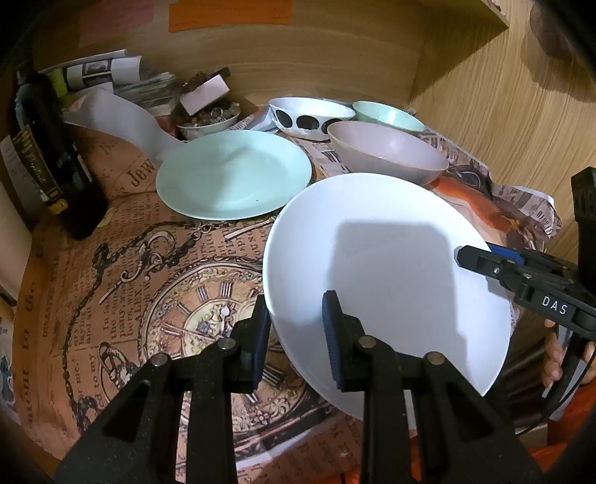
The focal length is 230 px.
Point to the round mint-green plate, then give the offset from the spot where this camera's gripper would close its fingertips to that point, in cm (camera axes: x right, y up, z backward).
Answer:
(232, 175), offset (-7.7, 11.3, -12.7)

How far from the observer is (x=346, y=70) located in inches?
13.67

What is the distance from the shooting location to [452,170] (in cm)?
36.4

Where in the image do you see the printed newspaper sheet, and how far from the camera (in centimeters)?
(123, 283), 15.7 centimeters

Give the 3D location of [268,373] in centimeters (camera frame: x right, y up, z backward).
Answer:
(-1.9, -8.5, -12.8)

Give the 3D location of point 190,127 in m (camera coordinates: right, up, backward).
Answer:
(-0.152, 0.162, -0.270)

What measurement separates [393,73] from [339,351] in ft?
1.74

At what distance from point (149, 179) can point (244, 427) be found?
0.26 metres

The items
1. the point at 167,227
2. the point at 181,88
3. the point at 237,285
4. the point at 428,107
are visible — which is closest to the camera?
the point at 237,285

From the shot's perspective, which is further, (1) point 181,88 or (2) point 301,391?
(1) point 181,88

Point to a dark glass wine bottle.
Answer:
(56,164)

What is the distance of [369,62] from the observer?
0.34 metres

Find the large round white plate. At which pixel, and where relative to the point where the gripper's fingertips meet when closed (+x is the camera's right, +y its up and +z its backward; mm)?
(383, 268), offset (71, 12, -47)

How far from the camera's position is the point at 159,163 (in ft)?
0.79

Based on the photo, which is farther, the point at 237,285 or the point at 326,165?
the point at 326,165

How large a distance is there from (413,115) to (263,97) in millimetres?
344

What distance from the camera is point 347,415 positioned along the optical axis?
108mm

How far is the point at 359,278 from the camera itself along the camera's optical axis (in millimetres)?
170

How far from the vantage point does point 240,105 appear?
35.2 cm

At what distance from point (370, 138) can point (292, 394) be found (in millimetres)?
321

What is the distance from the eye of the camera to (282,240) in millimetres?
149
